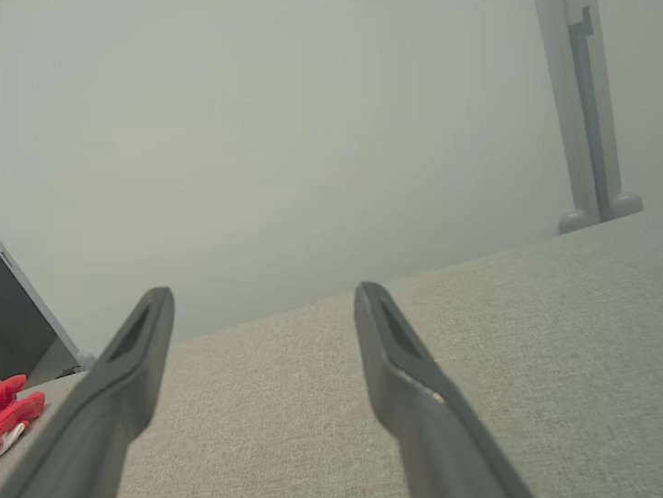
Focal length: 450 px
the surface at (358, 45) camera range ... 62 cm
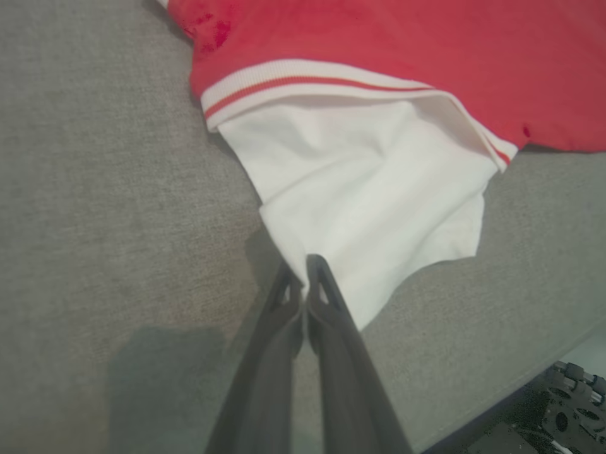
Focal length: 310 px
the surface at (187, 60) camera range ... 13 cm
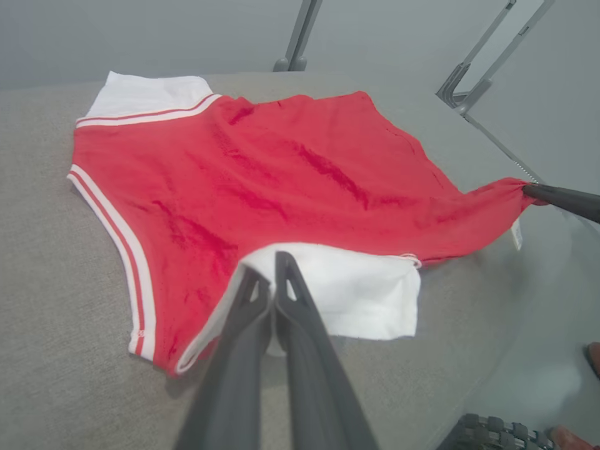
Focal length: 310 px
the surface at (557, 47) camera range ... 109 cm
